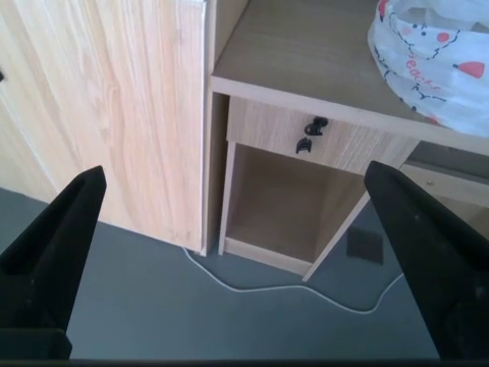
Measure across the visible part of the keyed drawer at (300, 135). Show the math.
True size ~ 28.8 cm
Edges: (229, 118), (404, 160)
Size in pixels = sqrt((404 - 229)**2 + (160 - 118)**2) = 180 px
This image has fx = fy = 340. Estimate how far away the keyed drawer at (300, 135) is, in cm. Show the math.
Depth = focal length * true size / size in pixels = 340 * 28.8 / 180 = 54.4 cm
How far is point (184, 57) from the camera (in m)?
0.493
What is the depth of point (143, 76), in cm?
54.5
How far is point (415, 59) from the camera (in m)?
0.426
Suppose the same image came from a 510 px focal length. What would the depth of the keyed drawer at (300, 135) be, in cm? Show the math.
Depth = focal length * true size / size in pixels = 510 * 28.8 / 180 = 81.6 cm
